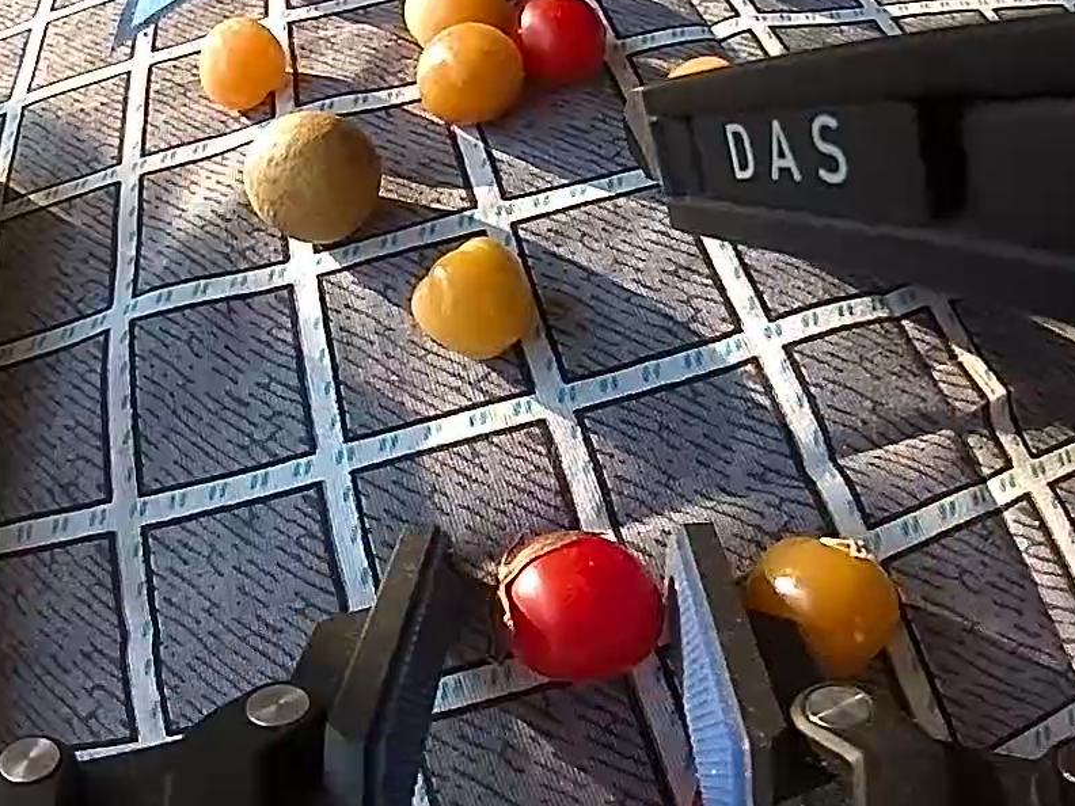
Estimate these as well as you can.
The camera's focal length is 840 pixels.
Prompt: For the red tomato at (582, 604) to end up at the kiwi at (311, 174), does it shift right or left? Return JSON.
Response: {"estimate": "left"}

Prompt: Looking at the gripper camera image, is the kiwi at (311, 174) narrower than 4 centimetres? Return JSON.
Response: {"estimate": true}

Prompt: Looking at the gripper camera image, is the yellow tomato at (474, 296) narrower than 3 centimetres? Return JSON.
Response: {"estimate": true}

Prompt: For the orange tomato at (827, 601), the stationary target, which direction must the red tomato at (582, 604) be moved horizontally in the image? Return JSON.
Response: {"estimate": "right"}

Prompt: Left or right: which way does the yellow tomato at (474, 296) travel to reach the kiwi at (311, 174) in this shot? Return JSON.
Response: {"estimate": "left"}

Prompt: Ignoring horizontal offset, is the kiwi at (311, 174) down or up from the red tomato at (582, 604) in the frame? Return JSON.
Response: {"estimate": "up"}

Prompt: Against the yellow tomato at (474, 296), is the kiwi at (311, 174) down or up in the picture? Return JSON.
Response: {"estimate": "up"}

